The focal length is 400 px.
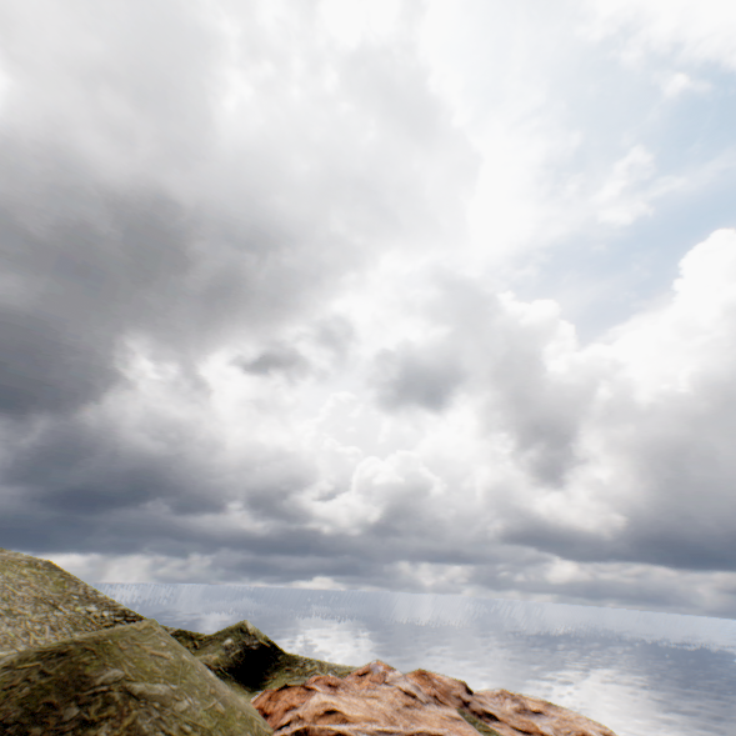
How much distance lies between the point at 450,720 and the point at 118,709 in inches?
917

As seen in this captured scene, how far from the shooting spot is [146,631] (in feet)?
74.9

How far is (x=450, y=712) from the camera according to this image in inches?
1226

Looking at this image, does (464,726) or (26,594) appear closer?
(464,726)

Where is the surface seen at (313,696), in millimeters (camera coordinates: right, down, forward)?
(-3593, 21044, 25115)

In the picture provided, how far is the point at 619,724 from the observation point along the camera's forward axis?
245 ft

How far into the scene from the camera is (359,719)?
23.2 m

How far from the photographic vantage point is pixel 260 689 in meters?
34.6

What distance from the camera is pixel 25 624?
36244 mm

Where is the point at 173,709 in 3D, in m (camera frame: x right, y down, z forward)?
(-9.39, 16.40, 18.65)

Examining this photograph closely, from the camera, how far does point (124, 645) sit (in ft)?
69.3

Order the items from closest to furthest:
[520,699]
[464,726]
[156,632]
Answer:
[156,632] → [464,726] → [520,699]

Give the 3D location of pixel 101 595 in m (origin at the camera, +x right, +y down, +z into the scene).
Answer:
(-32.03, 27.44, 46.59)

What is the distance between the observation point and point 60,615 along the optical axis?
39.9 meters

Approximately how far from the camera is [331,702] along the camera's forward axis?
79.3 ft

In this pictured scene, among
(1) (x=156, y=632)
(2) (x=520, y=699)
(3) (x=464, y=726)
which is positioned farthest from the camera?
(2) (x=520, y=699)

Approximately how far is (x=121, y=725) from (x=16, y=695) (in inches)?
203

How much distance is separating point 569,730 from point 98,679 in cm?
4091

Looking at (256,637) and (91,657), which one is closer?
(91,657)

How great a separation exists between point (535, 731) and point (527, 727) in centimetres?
63

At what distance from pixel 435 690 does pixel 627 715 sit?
75.9 meters

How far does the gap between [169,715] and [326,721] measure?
891 centimetres
